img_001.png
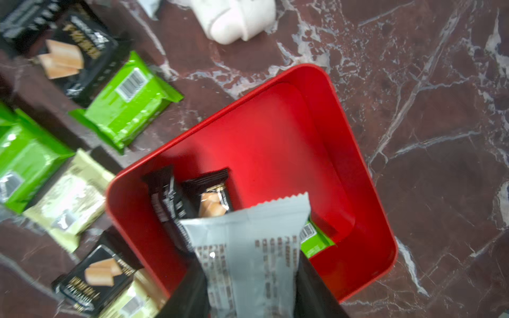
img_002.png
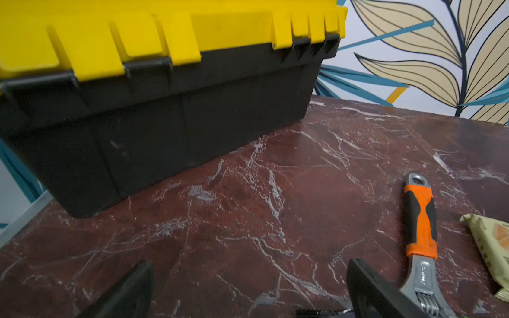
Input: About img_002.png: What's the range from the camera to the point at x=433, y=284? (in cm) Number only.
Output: 17.3
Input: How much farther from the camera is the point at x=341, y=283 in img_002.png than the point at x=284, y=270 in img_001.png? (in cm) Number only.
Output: 9.9
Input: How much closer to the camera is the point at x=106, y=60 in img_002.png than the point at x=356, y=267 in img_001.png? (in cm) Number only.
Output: 6.1
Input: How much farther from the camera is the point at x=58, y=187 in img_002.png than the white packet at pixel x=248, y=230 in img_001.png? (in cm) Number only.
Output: 8.2
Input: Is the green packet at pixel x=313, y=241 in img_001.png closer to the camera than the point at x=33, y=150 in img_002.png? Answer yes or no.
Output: No
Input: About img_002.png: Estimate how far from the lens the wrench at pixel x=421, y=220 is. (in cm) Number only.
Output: 21.2
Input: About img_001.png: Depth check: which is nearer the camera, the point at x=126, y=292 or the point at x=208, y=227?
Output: point at x=208, y=227
